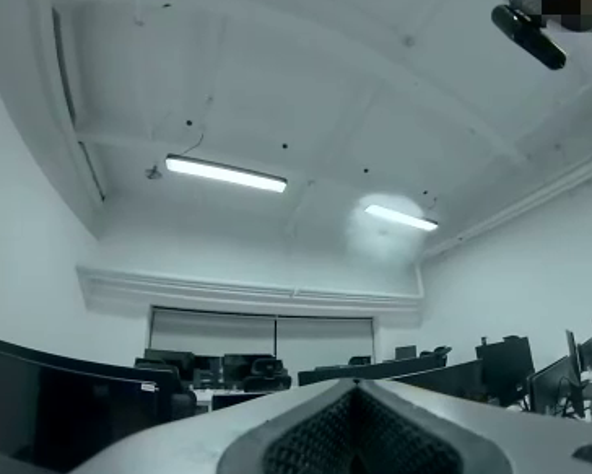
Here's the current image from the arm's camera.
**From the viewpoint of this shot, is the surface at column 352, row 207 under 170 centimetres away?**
no

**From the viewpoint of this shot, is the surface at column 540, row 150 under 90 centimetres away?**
no

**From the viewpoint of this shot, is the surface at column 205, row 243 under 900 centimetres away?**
yes

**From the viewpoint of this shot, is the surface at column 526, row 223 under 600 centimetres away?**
yes

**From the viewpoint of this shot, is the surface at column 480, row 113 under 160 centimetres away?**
no

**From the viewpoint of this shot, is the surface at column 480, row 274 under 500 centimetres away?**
yes

